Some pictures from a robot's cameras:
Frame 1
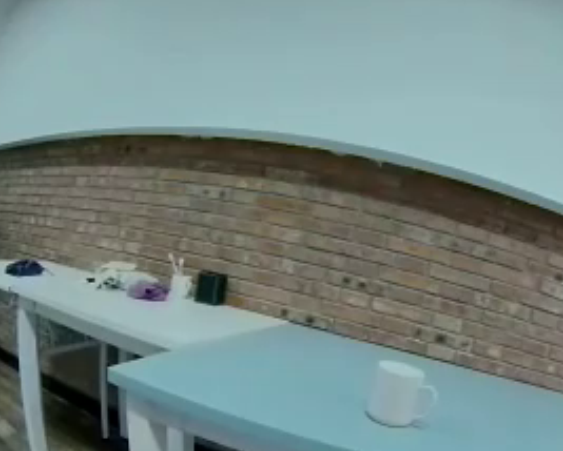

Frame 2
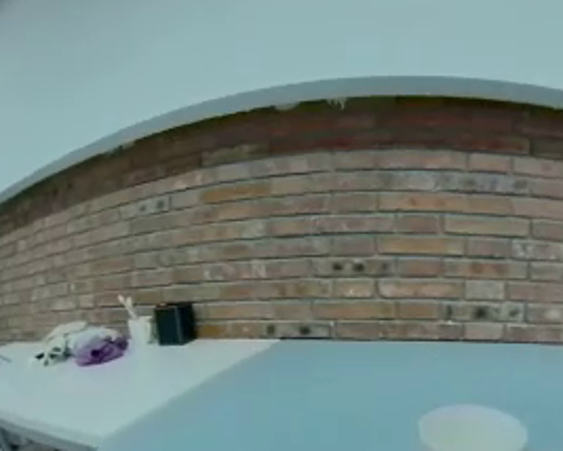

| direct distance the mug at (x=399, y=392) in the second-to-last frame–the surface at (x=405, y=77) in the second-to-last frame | 1.076 m |
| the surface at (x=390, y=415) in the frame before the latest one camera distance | 0.399 m |
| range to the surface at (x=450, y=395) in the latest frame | 0.381 m |
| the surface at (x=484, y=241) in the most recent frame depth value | 0.709 m |
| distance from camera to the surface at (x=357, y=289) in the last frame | 0.831 m |
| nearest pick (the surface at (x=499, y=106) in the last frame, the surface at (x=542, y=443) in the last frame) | the surface at (x=542, y=443) in the last frame |
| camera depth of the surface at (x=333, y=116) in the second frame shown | 0.922 m |
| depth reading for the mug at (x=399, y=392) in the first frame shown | 0.403 m |
